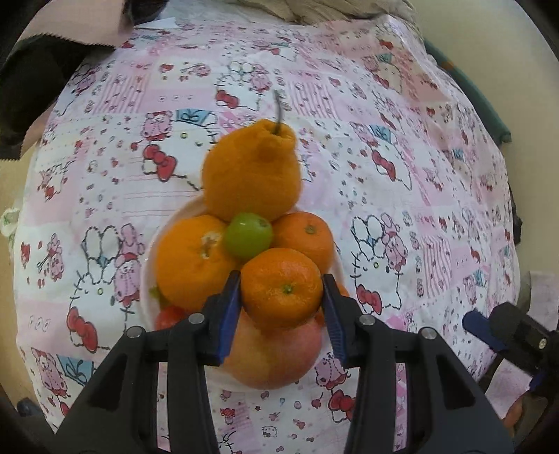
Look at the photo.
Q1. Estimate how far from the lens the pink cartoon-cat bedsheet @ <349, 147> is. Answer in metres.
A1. 0.316 m.

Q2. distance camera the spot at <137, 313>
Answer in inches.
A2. 6.0 in.

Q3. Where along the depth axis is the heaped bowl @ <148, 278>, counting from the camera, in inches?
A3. 6.2 in.

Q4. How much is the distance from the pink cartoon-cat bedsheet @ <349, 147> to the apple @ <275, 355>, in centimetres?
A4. 30.6 cm.

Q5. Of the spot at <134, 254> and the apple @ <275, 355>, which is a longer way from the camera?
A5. The spot at <134, 254>.

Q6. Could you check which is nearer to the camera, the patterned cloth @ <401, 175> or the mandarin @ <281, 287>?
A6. The mandarin.

